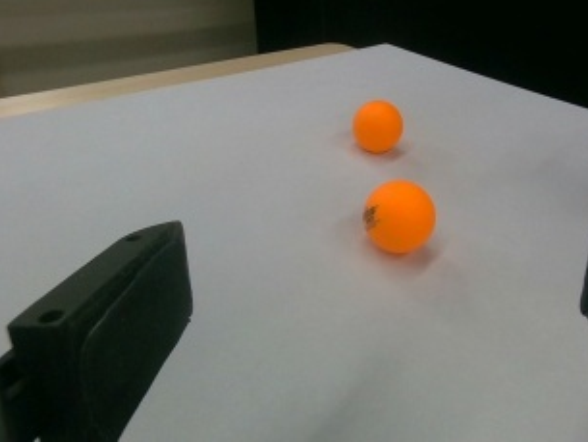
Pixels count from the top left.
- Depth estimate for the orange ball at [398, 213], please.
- ~0.216 meters
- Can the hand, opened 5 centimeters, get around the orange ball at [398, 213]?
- yes
